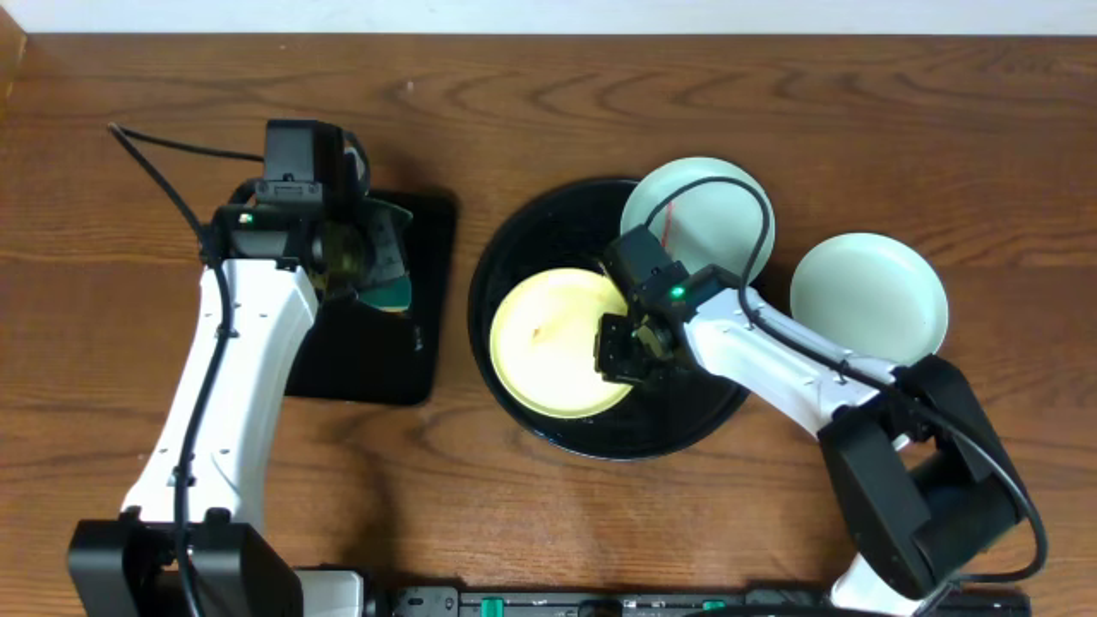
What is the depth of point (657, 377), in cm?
81.5
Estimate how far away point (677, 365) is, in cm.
82.6
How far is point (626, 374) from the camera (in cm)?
80.7
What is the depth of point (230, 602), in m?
0.407
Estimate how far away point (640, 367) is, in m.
0.791
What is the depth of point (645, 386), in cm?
82.3
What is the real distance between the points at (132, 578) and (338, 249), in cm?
25.5
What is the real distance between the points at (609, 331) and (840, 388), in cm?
34.7
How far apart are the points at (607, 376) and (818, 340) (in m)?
0.302
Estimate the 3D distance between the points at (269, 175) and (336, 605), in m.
0.346
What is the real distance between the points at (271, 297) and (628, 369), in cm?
41.1
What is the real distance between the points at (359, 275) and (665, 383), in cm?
33.3
